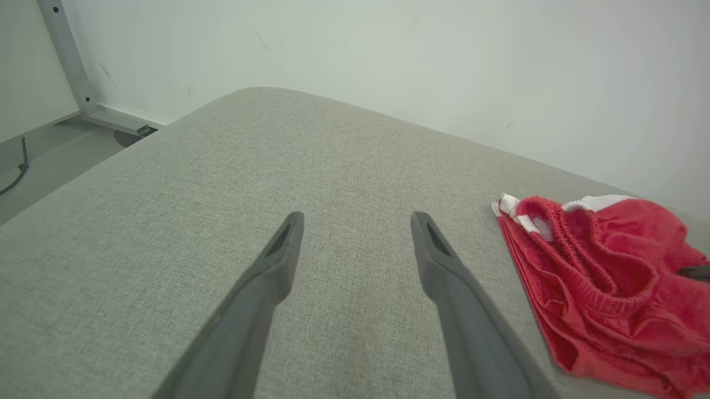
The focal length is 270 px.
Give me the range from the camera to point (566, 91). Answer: approx. 49.9 centimetres
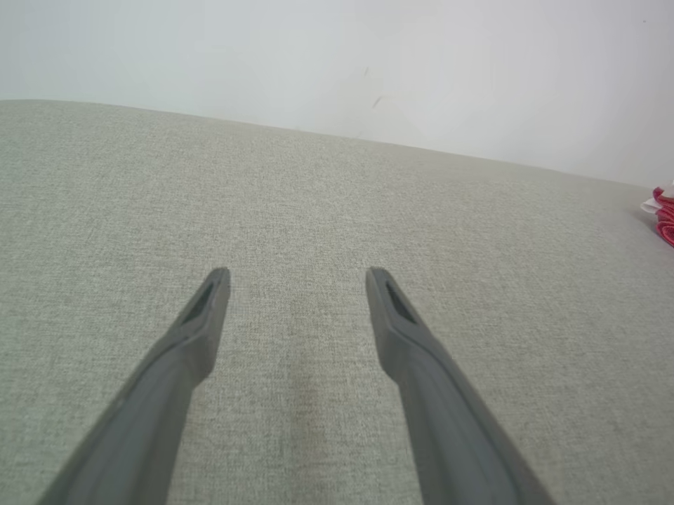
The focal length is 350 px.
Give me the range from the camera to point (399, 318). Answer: approx. 8.2 centimetres
